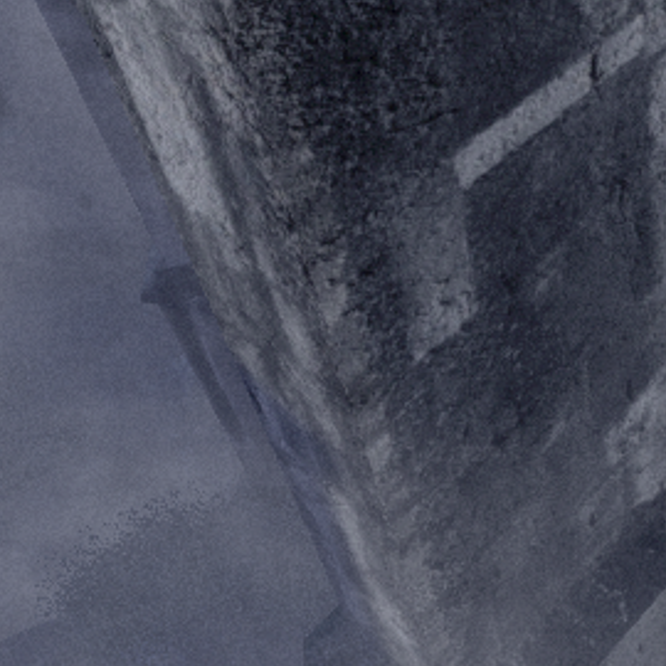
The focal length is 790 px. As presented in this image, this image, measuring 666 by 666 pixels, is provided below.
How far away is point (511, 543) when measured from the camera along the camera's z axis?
229 centimetres

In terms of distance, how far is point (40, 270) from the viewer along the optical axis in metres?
10.3

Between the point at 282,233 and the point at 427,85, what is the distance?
14.1 inches

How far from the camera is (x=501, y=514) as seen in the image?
2.18 metres

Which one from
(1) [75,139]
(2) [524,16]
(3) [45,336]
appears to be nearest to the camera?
(2) [524,16]

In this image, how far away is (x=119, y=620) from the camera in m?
5.90

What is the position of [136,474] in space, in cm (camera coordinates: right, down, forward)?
(-178, 129, 692)

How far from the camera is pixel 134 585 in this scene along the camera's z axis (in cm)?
581

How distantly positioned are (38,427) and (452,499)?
22.1 ft

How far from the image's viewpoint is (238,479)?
21.2ft

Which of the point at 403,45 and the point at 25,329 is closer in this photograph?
the point at 403,45

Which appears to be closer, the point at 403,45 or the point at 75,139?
the point at 403,45

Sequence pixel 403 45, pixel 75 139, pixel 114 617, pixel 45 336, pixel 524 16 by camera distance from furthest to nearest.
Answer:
pixel 45 336 → pixel 75 139 → pixel 114 617 → pixel 524 16 → pixel 403 45

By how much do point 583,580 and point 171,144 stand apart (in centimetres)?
207

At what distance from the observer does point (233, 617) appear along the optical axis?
5.54 m

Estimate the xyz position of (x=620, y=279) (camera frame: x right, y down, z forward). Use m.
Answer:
(0.73, -0.13, 2.10)

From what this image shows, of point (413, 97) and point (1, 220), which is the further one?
point (1, 220)

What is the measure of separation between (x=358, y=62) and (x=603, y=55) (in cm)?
66

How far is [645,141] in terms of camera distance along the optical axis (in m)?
1.93

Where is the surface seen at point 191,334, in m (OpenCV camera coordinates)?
(-0.99, 0.02, 5.38)

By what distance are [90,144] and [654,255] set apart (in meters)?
7.73

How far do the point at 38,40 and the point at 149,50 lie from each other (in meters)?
7.63

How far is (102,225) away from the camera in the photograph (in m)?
9.53
